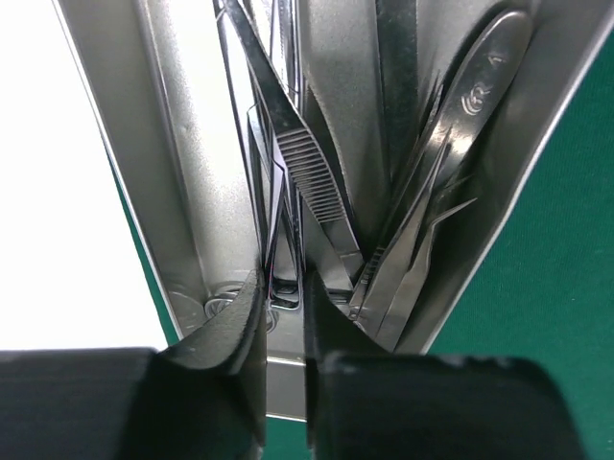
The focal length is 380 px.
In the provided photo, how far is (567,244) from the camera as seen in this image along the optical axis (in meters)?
0.12

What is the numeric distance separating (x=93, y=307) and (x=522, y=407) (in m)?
0.21

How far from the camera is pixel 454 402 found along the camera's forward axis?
0.03 meters

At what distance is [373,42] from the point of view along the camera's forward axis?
0.09m

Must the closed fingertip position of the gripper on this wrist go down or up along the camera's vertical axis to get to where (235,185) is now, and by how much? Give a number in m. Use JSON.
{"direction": "up", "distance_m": 0.033}

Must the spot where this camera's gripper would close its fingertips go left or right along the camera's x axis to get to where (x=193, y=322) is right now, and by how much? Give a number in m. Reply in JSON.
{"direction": "left", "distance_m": 0.039}

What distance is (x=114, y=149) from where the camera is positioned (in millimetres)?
87

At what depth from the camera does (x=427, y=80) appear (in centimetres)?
9.2

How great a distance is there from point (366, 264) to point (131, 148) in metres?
0.09

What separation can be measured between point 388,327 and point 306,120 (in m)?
0.09

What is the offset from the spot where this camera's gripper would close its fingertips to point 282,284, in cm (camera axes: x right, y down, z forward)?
(-0.4, 0.2, -0.1)

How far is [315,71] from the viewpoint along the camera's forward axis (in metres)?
0.09

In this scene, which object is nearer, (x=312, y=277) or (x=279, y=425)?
(x=312, y=277)

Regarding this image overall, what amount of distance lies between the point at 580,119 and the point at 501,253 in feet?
0.17

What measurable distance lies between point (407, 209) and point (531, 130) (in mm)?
44

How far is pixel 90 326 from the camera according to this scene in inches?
8.20

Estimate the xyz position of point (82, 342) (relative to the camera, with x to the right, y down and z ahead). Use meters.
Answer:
(-0.134, 0.065, 0.225)

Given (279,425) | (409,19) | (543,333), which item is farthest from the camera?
(279,425)

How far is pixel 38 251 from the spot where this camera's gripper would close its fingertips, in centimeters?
11.4

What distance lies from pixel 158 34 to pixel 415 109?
6.7 cm

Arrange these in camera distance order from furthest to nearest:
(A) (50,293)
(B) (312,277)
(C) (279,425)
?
(C) (279,425) → (A) (50,293) → (B) (312,277)

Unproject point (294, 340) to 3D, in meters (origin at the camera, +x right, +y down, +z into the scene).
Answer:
(-0.005, 0.049, 0.175)

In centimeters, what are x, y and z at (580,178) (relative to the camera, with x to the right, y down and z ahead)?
(7.9, -1.6, 10.6)

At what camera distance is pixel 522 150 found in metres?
0.08

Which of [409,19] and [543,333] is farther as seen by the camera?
[543,333]

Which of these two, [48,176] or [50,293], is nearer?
[48,176]

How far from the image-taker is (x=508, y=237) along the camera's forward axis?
0.410 ft
